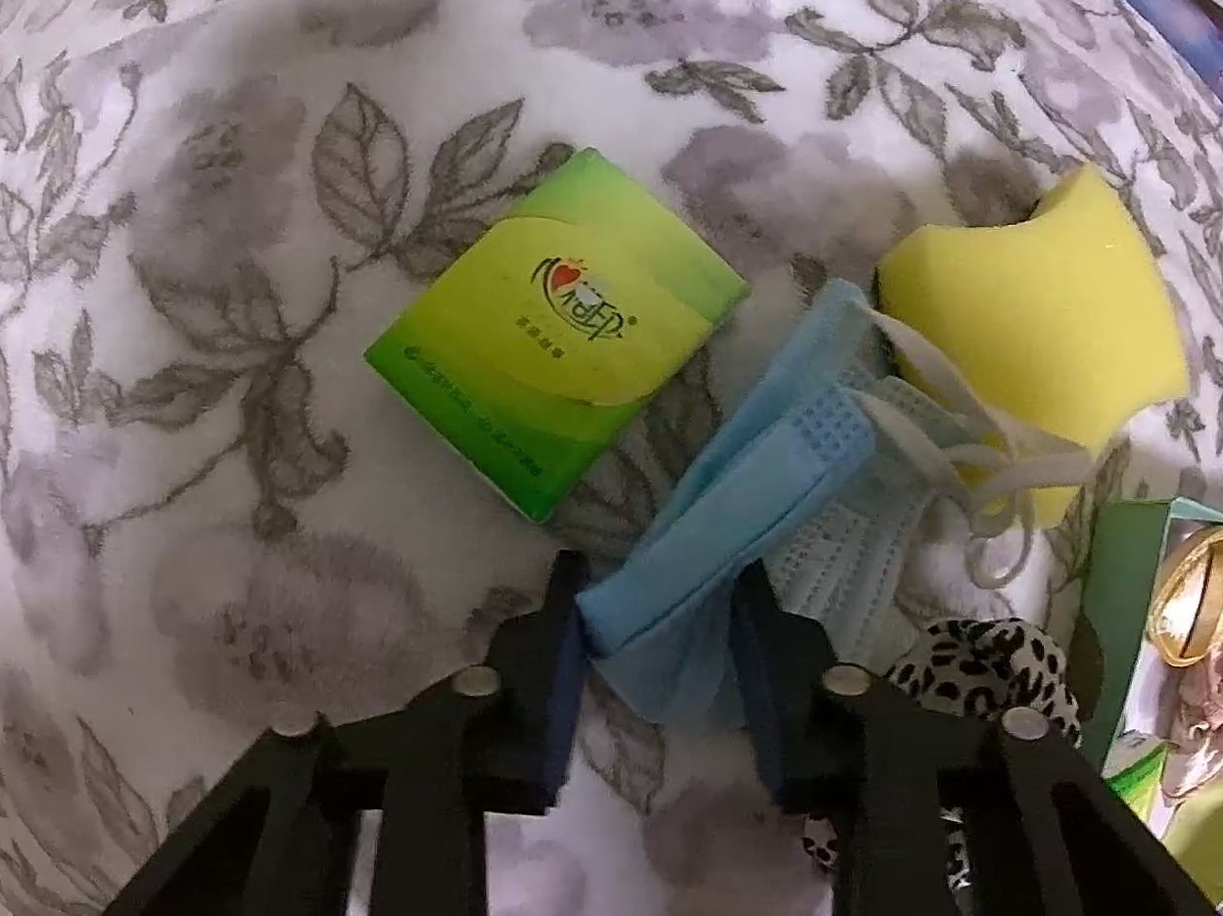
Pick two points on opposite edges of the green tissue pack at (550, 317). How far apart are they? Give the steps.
Actual size ≈ 4.5 cm
Opposite edges: (473, 243), (642, 405)
Size in the image = √((642 − 473)² + (405 − 243)²) = 234 px
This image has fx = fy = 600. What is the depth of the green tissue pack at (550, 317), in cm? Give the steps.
Depth = focal length × actual size ÷ size in the image = 600 × 4.5 ÷ 234 = 11.5 cm
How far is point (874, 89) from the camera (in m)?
0.157
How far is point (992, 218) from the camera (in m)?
0.158
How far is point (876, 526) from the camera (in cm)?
12.8
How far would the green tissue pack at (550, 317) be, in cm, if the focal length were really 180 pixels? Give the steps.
Depth = focal length × actual size ÷ size in the image = 180 × 4.5 ÷ 234 = 3.5 cm
